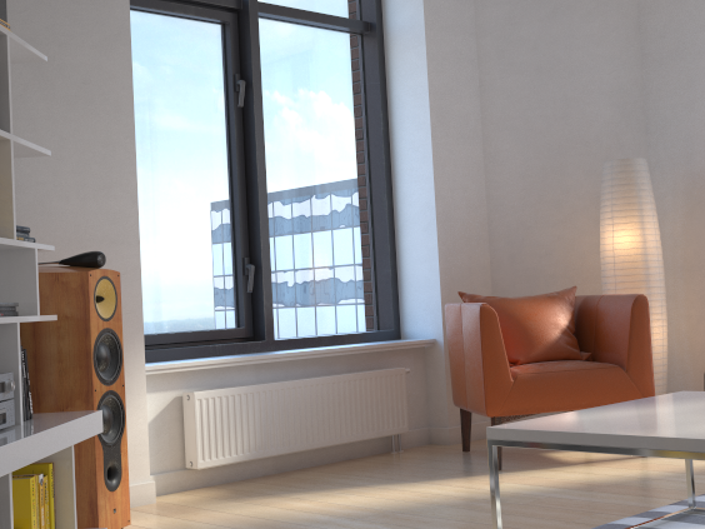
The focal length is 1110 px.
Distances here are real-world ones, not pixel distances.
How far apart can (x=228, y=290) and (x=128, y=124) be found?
1.22m

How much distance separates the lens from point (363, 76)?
6.65 meters

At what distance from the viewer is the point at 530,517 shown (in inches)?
163

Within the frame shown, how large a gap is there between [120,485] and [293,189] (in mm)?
2374

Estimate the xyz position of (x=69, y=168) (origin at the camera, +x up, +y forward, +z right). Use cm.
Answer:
(41, 480, -121)

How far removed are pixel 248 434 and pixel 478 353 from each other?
1.18 meters

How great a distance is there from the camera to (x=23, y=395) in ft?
12.4

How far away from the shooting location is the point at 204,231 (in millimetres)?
5814

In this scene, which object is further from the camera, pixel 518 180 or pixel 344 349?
pixel 518 180

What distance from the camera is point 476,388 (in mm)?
5329

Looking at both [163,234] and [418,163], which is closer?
[163,234]

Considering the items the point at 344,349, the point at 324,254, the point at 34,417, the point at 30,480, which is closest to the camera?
the point at 30,480

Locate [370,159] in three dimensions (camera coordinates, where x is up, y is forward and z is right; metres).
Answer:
(0.63, 6.65, 0.11)

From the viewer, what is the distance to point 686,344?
6439mm

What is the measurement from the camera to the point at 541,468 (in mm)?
5251

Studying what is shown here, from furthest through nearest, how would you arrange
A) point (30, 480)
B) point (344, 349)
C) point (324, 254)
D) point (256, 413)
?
point (324, 254) > point (344, 349) > point (256, 413) > point (30, 480)

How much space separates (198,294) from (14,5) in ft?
5.79

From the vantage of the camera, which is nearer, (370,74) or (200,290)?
(200,290)

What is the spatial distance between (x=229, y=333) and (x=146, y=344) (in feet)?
1.63

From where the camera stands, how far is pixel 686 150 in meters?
6.41

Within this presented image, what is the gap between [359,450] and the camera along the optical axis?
600 cm

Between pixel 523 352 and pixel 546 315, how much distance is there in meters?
0.26

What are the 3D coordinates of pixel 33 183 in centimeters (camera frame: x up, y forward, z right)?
(34, 468, -133)
